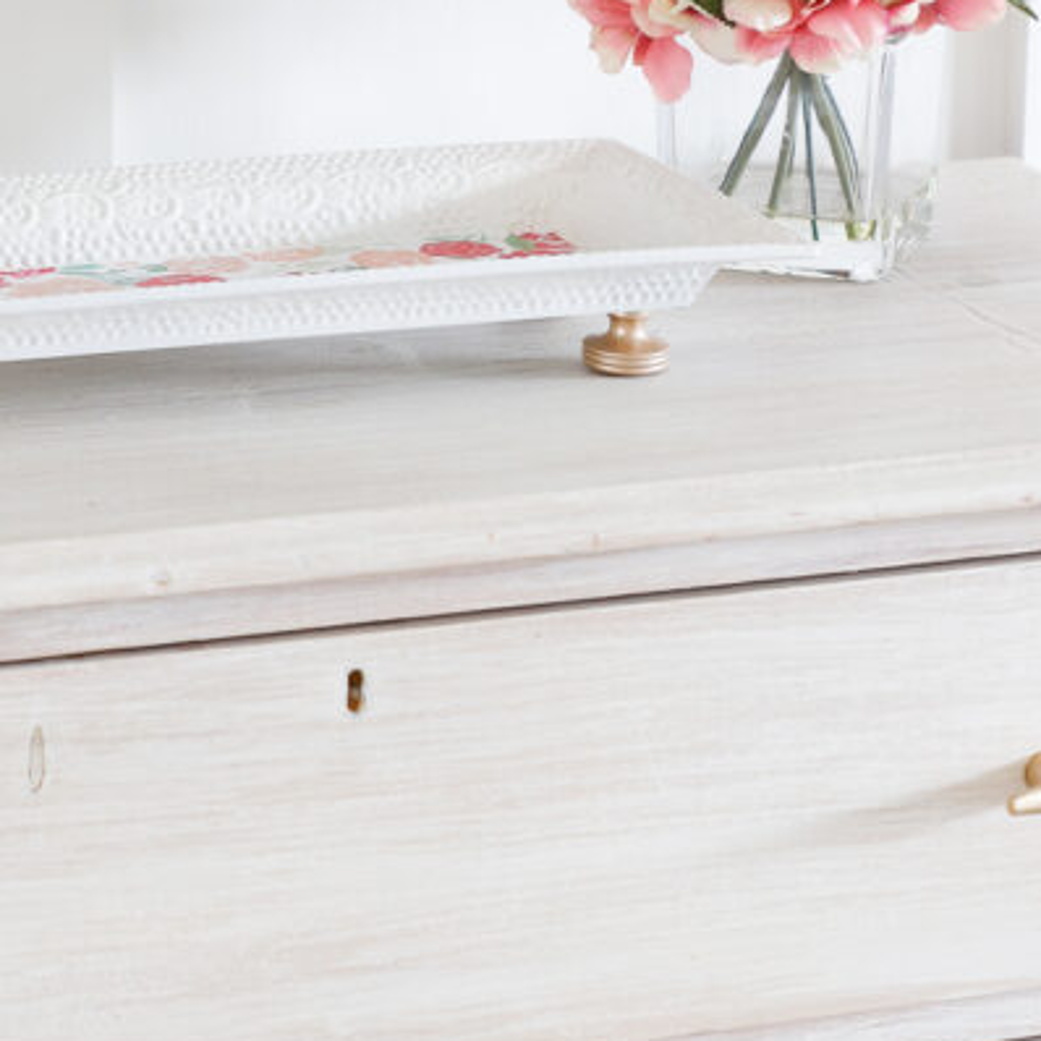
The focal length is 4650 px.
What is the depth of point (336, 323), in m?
1.613
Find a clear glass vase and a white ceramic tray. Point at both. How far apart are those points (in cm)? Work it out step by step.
Clear glass vase: pixel (806, 158), depth: about 175.6 cm
White ceramic tray: pixel (239, 249), depth: about 171.0 cm
Difference across the image: about 21.7 cm
Depth difference = 175.6 - 171.0 = 4.6 cm
Straight-line distance = sqrt(difference across the image^2 + depth difference^2) = sqrt(21.7^2 + 4.6^2) = 22.2 cm
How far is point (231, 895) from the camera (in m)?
1.528
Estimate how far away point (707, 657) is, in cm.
155.3
